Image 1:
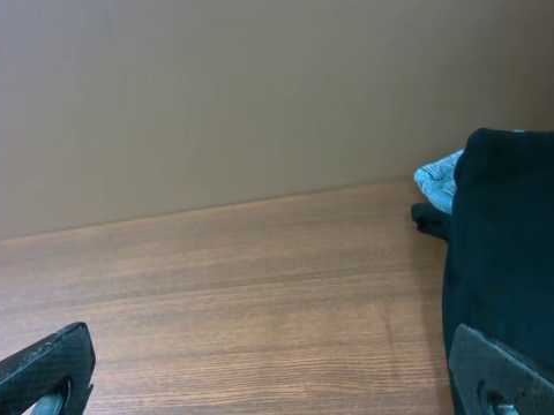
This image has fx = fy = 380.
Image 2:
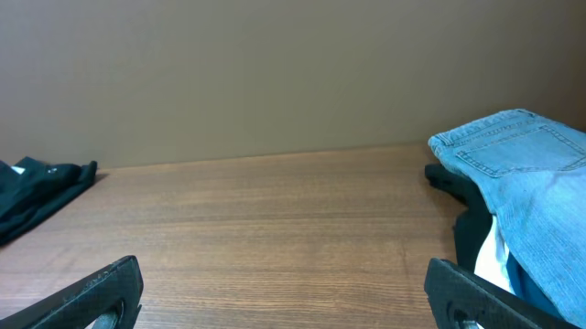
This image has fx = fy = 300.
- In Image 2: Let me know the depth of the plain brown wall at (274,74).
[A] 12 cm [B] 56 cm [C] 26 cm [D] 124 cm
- [B] 56 cm
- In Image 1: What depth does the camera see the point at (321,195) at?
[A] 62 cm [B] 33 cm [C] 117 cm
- [A] 62 cm
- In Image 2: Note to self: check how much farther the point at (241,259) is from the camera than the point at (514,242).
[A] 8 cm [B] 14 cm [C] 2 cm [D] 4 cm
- [A] 8 cm
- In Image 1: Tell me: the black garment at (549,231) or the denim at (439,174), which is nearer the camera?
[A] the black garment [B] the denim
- [A] the black garment
